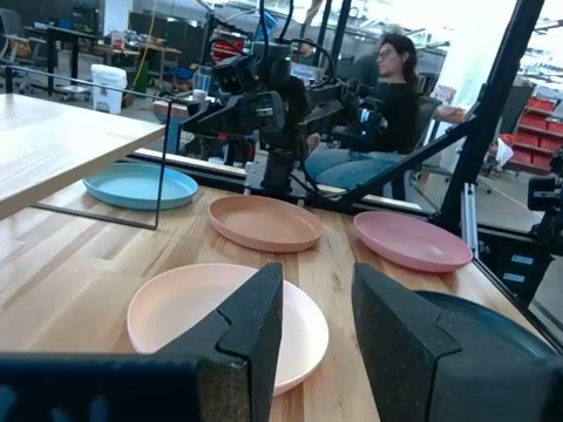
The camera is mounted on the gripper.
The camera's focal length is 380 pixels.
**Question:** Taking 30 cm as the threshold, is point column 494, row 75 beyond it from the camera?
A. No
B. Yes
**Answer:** B

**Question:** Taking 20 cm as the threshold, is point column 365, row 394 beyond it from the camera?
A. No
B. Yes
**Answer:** B

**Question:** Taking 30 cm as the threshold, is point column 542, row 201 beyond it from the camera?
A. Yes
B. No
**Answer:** A

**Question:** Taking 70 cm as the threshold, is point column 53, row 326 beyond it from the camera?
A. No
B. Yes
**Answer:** A

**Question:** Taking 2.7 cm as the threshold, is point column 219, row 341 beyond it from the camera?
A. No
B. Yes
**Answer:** B

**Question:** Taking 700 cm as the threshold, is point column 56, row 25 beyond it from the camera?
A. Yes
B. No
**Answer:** B

